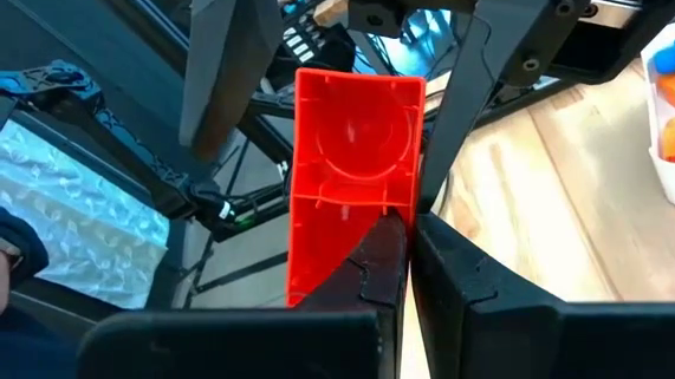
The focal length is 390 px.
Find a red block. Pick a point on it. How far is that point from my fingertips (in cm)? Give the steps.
Where the fingertips would meet: pixel (414, 229), depth ≈ 10.9 cm
Red block: pixel (358, 119), depth ≈ 9.8 cm
Forward = object depth - fingertip depth = 9.8 - 10.9 = -1.1 cm
Right of the fingertips ≈ -1.5 cm
Down from the fingertips ≈ -3.0 cm
Total distance = √(forward² + right² + down²) = √((-1.1)² + (-1.5)² + (-3.0)²) = 3.5 cm
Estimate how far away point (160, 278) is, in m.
2.326
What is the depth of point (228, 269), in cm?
232.3
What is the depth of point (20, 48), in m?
2.298
